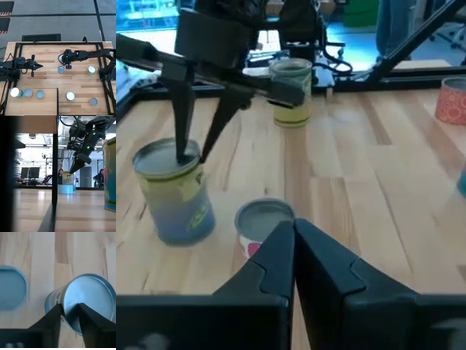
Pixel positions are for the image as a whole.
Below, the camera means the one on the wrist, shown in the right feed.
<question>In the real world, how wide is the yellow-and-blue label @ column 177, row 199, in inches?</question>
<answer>2.3 inches.</answer>
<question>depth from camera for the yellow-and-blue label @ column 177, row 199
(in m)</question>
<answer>0.311 meters.</answer>
